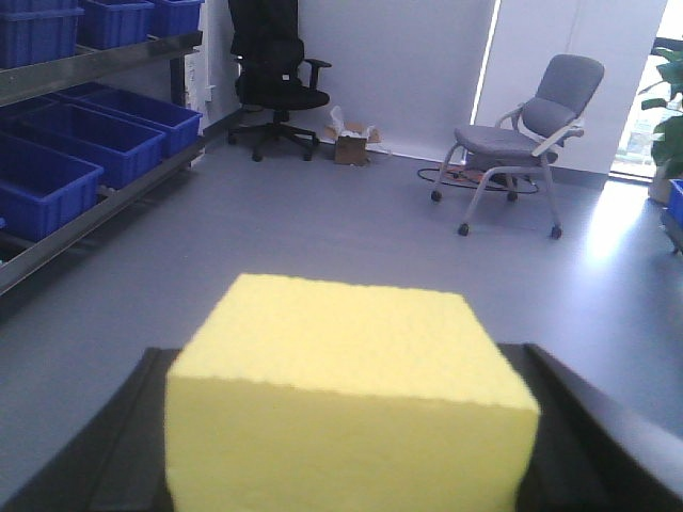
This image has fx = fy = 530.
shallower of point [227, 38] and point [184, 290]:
point [184, 290]
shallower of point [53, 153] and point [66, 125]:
point [53, 153]
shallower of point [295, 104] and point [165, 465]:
point [165, 465]
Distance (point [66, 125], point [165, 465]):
8.6ft
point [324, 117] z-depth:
11.9ft
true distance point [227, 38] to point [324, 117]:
2.6ft
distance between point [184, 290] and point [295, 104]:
5.3ft
